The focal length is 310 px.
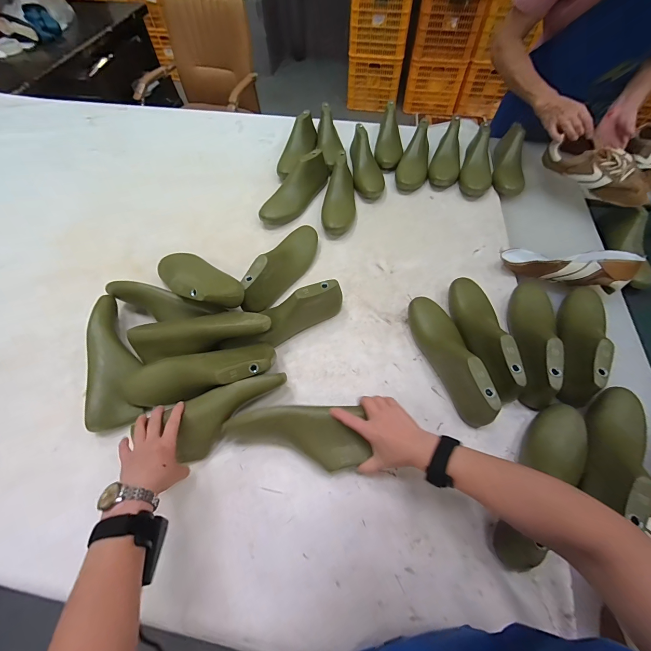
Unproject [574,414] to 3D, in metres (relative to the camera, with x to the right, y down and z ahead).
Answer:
(0.416, 0.148, 0.510)

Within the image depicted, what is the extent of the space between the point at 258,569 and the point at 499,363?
1.651ft

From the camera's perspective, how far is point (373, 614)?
0.422m

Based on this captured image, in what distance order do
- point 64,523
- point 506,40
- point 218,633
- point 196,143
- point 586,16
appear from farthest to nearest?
point 196,143 → point 506,40 → point 586,16 → point 64,523 → point 218,633

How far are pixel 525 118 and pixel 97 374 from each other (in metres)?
1.285

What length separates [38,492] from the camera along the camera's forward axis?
51.9 centimetres

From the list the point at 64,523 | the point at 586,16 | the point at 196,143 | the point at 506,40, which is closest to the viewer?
the point at 64,523

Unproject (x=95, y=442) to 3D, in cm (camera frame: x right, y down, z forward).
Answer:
(-42.0, 21.3, 55.9)

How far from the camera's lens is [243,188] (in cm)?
90.2

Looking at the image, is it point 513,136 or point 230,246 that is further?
point 513,136

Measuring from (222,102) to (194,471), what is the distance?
2.069m

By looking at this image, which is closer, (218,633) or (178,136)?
(218,633)

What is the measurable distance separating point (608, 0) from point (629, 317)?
714 mm

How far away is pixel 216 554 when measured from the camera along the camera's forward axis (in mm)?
469

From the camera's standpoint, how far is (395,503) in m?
0.492

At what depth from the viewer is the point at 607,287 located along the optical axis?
67.0 centimetres

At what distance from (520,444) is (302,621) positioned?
437 millimetres

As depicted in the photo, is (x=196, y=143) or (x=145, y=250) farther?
(x=196, y=143)

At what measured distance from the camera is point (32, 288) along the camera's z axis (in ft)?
2.408

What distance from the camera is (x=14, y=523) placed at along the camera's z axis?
49.9 centimetres

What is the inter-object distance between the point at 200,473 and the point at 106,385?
0.233 m

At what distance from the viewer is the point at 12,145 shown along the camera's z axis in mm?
1039

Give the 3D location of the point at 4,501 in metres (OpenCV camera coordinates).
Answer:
(-0.535, 0.294, 0.511)
